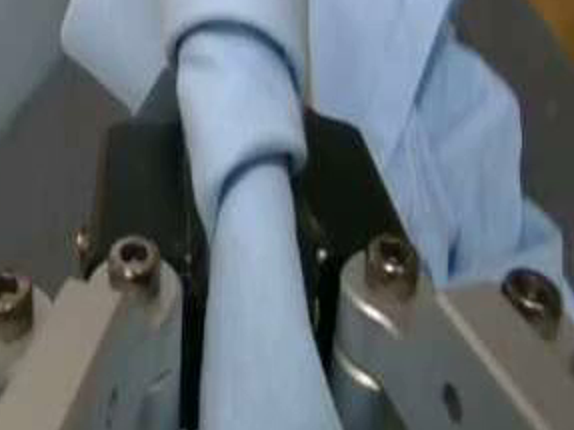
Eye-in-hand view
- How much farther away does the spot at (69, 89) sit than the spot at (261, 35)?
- 65.1 centimeters
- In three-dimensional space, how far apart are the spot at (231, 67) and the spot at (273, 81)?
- 0.8 centimeters
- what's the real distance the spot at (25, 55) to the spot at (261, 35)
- 71.5 centimeters
